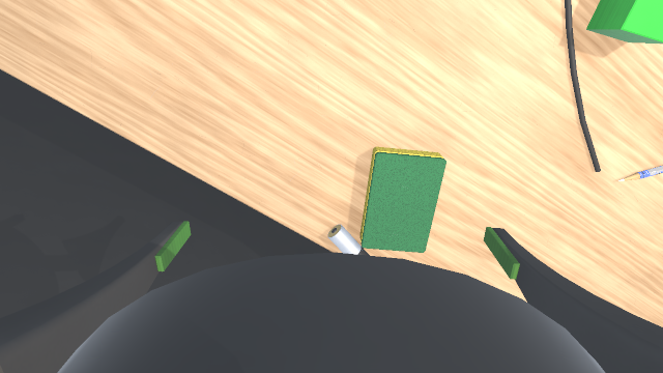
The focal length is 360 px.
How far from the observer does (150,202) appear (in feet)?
2.076

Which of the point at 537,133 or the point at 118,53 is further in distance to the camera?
the point at 537,133

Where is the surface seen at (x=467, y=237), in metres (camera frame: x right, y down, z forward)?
(0.162, 0.061, 0.430)

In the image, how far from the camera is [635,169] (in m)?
0.399

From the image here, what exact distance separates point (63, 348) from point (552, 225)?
1.547 feet

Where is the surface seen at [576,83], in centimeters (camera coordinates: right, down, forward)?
(24.1, -10.1, 35.6)

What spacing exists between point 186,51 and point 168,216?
1.208 ft

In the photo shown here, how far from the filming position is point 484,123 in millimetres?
376

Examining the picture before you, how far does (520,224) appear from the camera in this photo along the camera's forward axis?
0.424 m

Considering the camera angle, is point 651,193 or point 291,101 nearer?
point 291,101

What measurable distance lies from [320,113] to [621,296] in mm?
453

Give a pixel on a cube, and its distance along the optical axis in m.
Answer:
(629, 20), 0.297 m

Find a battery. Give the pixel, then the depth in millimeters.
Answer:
(345, 240), 406 millimeters

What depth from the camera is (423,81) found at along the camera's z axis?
35.9 centimetres

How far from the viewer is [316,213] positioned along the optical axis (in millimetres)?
415

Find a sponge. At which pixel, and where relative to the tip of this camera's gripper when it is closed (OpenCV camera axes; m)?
[401, 199], offset (0.072, -0.002, 0.254)

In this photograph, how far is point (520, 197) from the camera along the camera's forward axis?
41.0 cm

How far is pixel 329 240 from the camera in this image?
429 millimetres

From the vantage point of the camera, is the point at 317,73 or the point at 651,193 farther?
the point at 651,193

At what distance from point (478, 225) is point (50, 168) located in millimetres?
627
